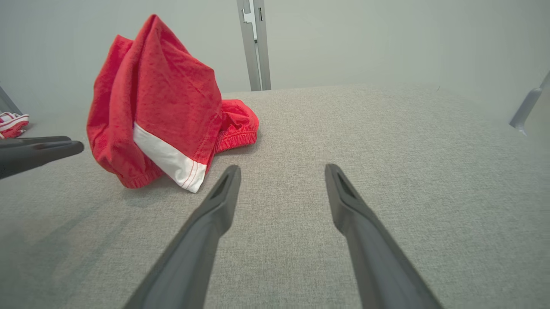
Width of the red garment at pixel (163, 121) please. 14.7 centimeters
